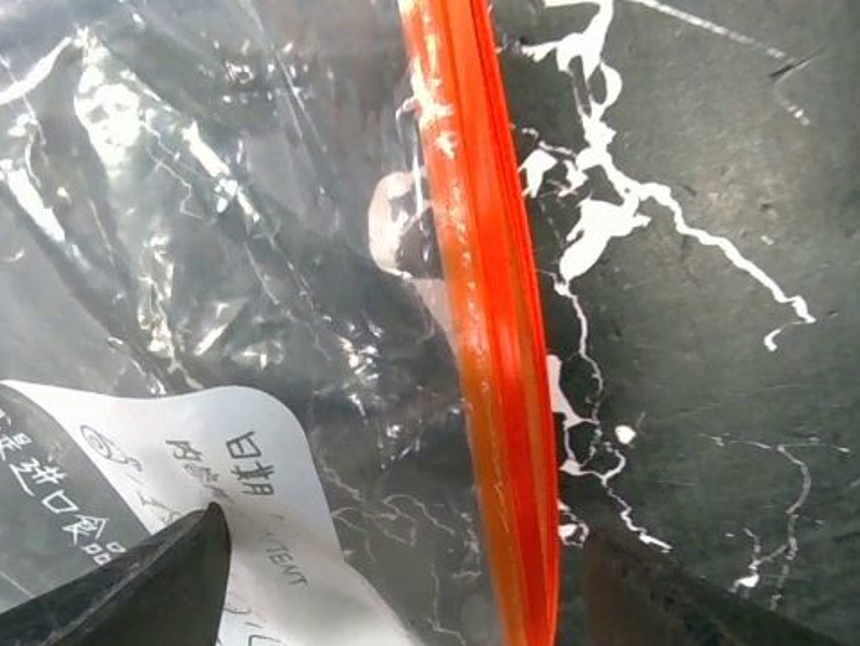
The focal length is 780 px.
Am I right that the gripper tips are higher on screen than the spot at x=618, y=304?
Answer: no
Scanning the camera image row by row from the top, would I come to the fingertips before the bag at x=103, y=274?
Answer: no
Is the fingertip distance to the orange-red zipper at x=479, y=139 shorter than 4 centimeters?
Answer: no
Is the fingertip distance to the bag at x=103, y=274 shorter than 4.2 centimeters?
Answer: no
